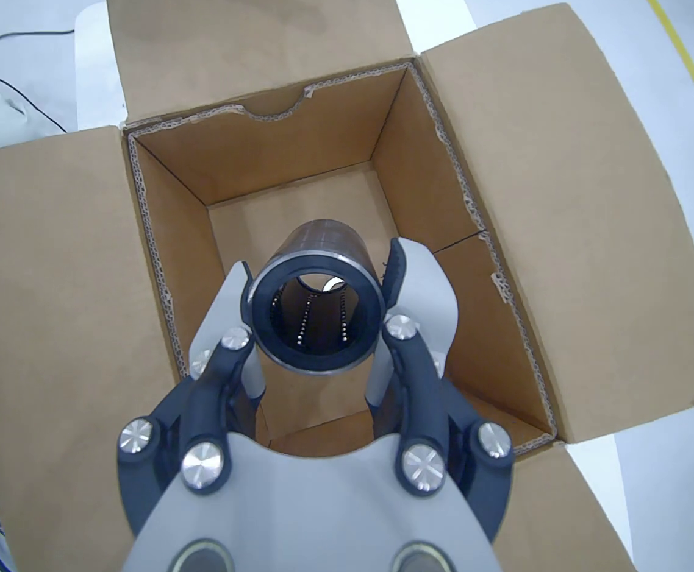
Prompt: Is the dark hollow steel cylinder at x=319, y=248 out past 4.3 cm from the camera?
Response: yes

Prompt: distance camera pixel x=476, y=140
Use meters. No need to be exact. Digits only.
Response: 0.21

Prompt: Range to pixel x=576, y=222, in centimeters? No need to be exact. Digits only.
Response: 20

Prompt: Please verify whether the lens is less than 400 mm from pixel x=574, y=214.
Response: yes

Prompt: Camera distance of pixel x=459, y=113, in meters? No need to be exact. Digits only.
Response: 0.21

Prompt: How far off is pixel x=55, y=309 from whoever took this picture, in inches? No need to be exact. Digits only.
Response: 6

